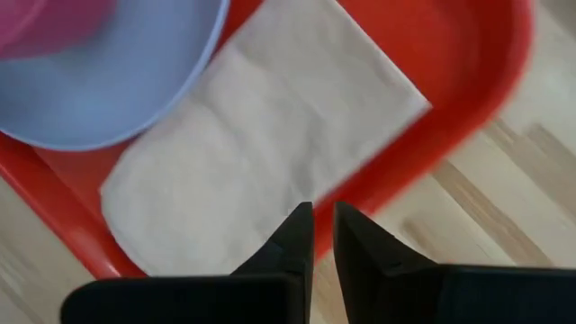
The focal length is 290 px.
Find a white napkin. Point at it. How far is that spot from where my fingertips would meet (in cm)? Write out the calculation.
Where the fingertips would meet: at (322, 212), depth ≈ 10.9 cm
White napkin: at (302, 100), depth ≈ 19.9 cm
Ahead = object depth - fingertip depth = 19.9 - 10.9 = 9.0 cm
Right of the fingertips ≈ -0.5 cm
Down from the fingertips ≈ -6.0 cm
Distance = √(ahead² + right² + down²) = √(9.0² + (-0.5)² + (-6.0)²) = 10.8 cm
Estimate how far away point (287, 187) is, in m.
0.208
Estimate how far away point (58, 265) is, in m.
0.266
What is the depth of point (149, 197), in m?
0.217
